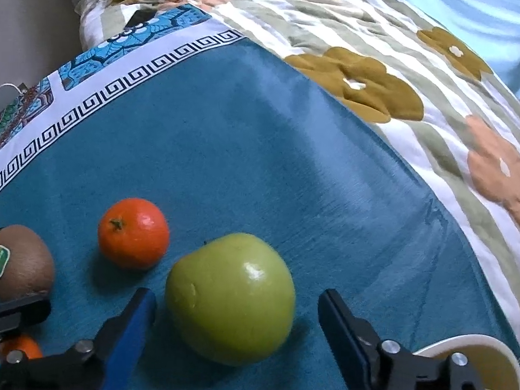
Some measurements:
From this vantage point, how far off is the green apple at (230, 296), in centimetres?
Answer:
about 8.7 centimetres
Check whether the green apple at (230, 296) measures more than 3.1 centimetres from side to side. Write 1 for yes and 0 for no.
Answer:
1
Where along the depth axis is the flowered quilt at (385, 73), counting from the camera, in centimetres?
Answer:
about 42.5 centimetres
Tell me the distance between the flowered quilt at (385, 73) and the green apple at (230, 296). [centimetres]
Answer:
about 57.9 centimetres
